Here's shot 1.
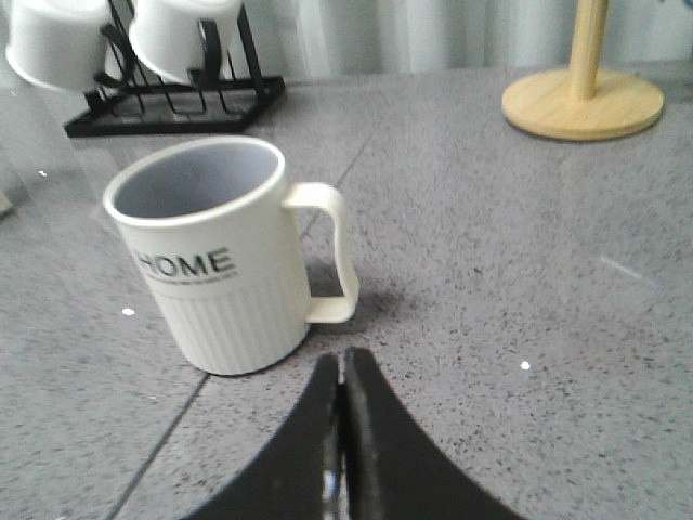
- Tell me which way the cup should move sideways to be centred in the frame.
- right
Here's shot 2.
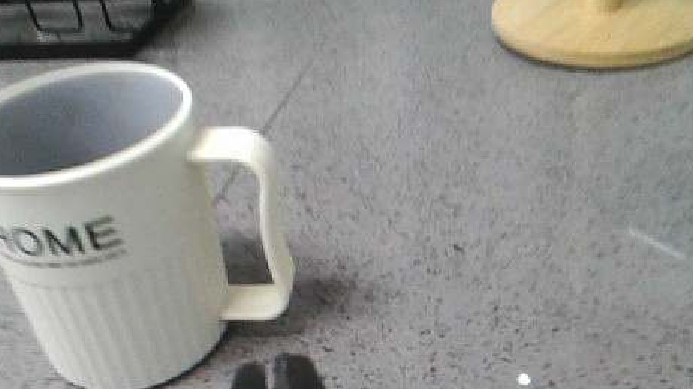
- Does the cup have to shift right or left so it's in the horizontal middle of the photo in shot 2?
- right
